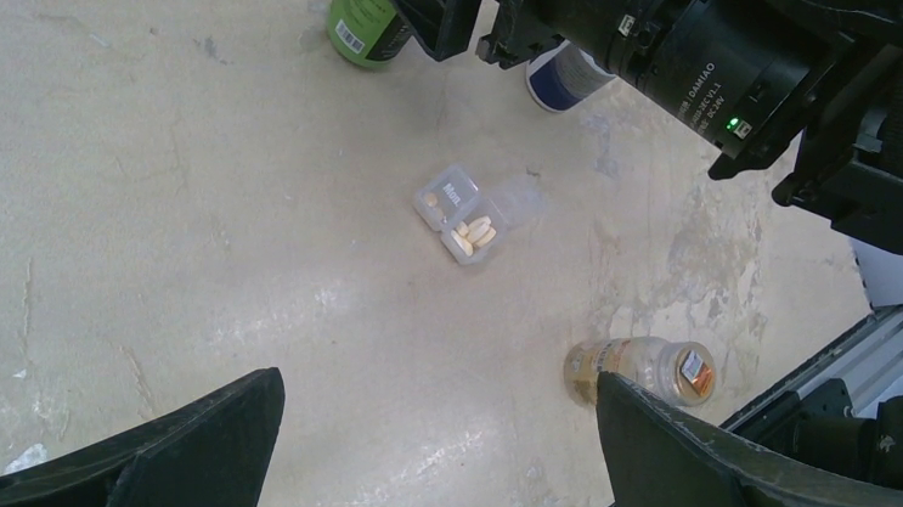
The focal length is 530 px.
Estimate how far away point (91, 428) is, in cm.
24.8
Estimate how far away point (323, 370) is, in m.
0.305
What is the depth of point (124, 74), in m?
0.276
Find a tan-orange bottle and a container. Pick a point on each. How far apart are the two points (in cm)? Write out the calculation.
Tan-orange bottle: at (649, 369), depth ≈ 32.1 cm
Container: at (470, 217), depth ≈ 36.0 cm
Gap across the image ≈ 14.7 cm
Depth gap = 36.0 − 32.1 = 3.9 cm
Total distance = √(gap across the image² + depth gap²) = √(14.7² + 3.9²) = 15.2 cm
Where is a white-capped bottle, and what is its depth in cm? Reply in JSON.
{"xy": [562, 77], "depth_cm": 38.1}
